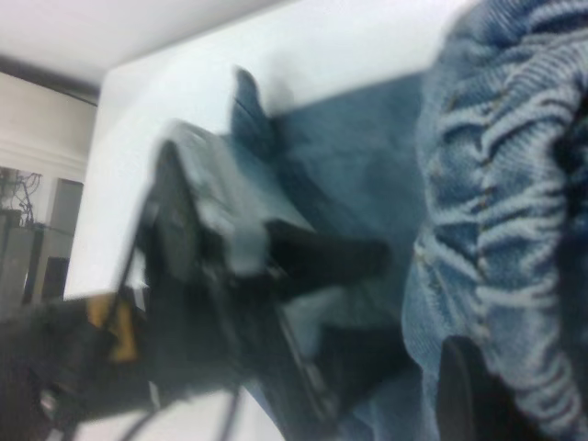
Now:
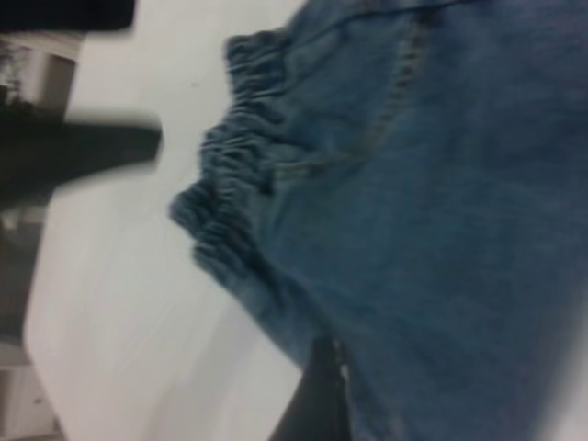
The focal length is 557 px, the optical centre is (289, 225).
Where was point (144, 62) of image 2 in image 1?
[144, 179]
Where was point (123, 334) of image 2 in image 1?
[127, 425]
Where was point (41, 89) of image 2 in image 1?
[55, 210]
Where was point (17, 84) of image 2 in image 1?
[33, 207]
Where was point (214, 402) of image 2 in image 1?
out of view
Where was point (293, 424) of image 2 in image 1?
on the gripper
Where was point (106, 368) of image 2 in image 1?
out of view
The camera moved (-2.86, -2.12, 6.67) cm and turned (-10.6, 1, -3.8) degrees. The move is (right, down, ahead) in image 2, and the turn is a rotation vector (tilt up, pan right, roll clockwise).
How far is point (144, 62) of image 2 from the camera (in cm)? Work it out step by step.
Match in image 1: (144, 179)
Lens distortion: small
With the camera's turn undone = (144, 179) rotated by (10.6, -1, 3.8) degrees = (135, 62)
Parallax in x = 135 - 144 = -9 px, too small to triangulate
Depth by eye ≈ 60.4 cm
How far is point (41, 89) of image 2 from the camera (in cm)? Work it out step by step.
Match in image 1: (55, 210)
Lens distortion: small
With the camera's turn undone = (55, 210) rotated by (10.6, -1, 3.8) degrees = (42, 88)
Parallax in x = 42 - 41 = 1 px, too small to triangulate
Depth by eye ≈ 145.0 cm
